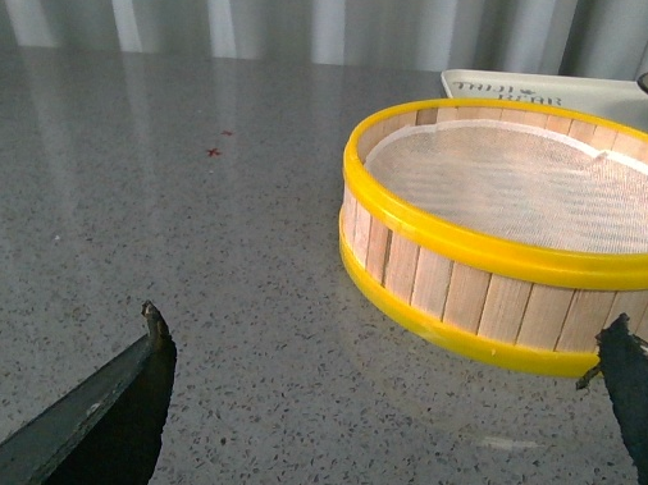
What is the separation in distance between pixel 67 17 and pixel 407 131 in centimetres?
62.1

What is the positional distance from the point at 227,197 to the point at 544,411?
0.256 meters

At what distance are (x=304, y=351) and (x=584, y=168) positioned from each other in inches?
10.12

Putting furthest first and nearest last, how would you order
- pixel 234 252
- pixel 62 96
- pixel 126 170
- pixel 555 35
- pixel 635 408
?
pixel 555 35
pixel 62 96
pixel 126 170
pixel 234 252
pixel 635 408

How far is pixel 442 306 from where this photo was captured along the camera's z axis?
245 millimetres

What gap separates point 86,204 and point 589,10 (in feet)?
2.266

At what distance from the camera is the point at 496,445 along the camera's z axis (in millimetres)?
207

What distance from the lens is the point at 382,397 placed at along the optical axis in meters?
0.227

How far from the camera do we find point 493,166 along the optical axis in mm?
376

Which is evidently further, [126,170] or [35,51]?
[35,51]

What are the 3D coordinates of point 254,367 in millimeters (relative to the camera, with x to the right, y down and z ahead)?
(-32, 59, 240)

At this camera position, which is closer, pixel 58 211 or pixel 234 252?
pixel 234 252

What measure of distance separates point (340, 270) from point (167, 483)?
0.154 metres

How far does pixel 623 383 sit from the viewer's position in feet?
0.297

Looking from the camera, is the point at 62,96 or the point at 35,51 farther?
the point at 35,51

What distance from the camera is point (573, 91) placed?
0.682 meters

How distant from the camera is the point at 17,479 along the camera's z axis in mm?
63

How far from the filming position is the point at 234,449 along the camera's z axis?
0.203 meters

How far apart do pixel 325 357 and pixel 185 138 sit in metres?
0.305

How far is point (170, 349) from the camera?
0.096 meters

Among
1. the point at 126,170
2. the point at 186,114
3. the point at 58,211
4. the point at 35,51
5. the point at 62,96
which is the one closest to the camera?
the point at 58,211

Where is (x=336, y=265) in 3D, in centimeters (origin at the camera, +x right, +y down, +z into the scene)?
(0.8, 1.4, 31.2)

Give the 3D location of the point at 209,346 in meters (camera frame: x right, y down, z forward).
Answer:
(-0.056, 0.051, 0.252)
